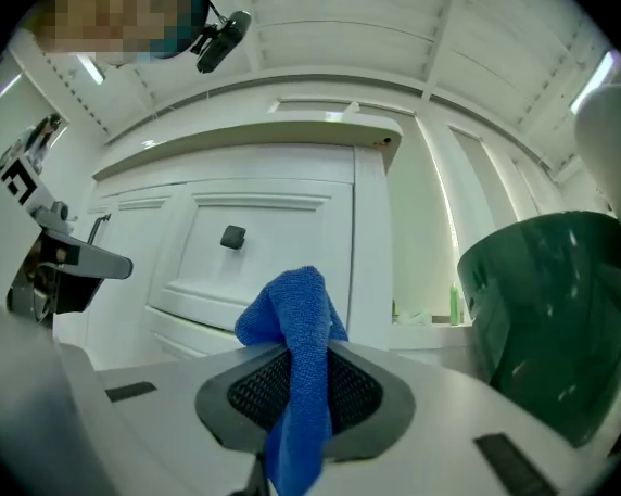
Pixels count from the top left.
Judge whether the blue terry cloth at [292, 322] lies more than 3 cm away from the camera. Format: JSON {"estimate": true}
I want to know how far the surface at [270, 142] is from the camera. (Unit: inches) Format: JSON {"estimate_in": 11.2}
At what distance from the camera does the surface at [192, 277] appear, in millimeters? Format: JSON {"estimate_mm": 200}
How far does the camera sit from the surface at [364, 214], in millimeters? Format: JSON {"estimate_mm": 220}
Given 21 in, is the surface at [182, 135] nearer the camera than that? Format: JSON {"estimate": true}
